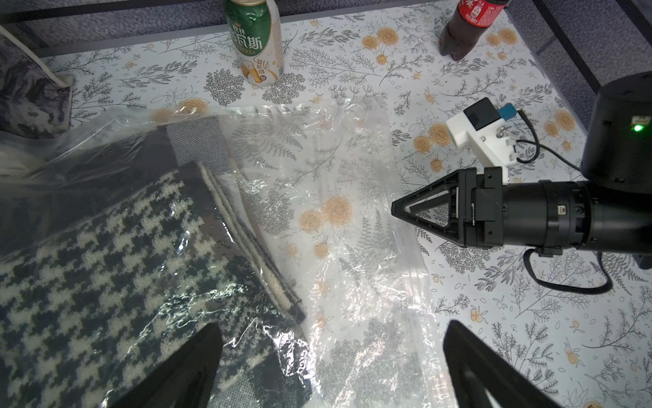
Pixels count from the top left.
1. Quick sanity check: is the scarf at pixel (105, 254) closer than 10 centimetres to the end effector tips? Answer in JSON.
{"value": false}
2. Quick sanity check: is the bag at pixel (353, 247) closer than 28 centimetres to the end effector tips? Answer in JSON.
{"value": true}
